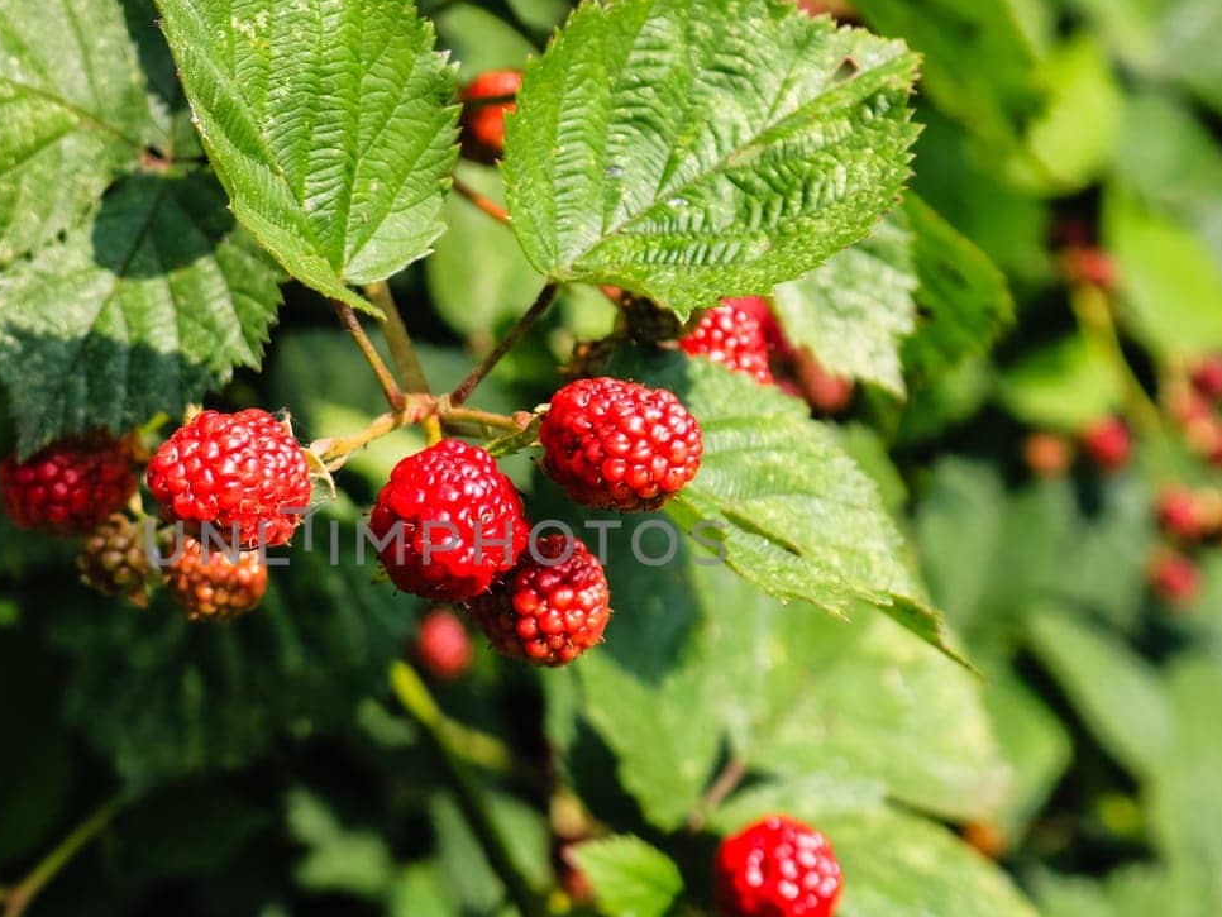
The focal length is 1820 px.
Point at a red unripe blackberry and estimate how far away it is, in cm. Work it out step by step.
Location: (234, 478)
Endpoints: (151, 459), (310, 495)
Apparent size = √((310 - 151)² + (495 - 459)²) = 163 px
Physical size ≈ 1.5 cm
Depth = focal length × physical size / apparent size = 1820 × 1.5 / 163 = 16.7 cm
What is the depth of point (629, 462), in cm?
17.0
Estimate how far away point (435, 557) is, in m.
0.170
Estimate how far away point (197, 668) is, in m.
0.242
